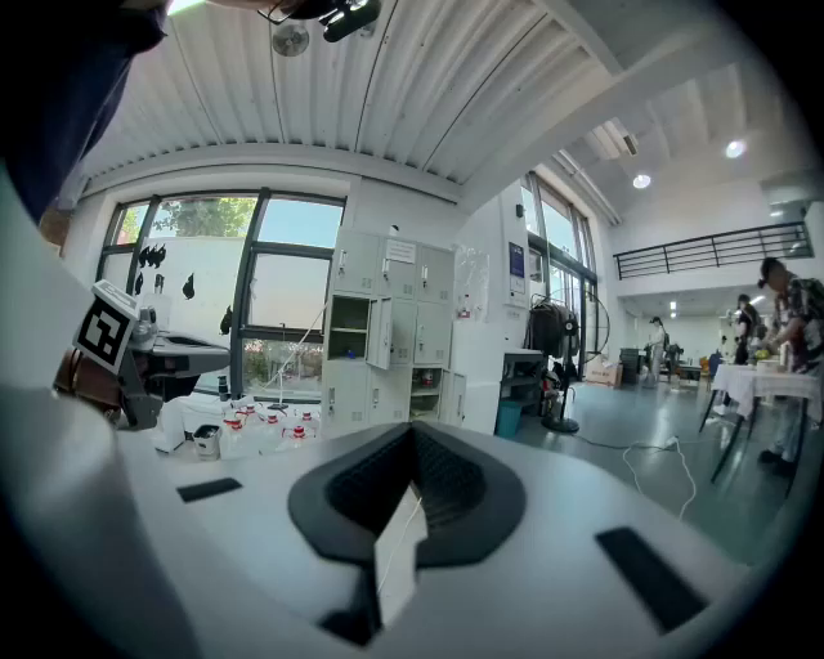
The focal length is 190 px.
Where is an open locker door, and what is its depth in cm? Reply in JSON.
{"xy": [383, 334], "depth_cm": 112.3}
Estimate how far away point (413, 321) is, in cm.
135.3
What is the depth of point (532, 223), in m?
2.907
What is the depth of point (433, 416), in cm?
148.8
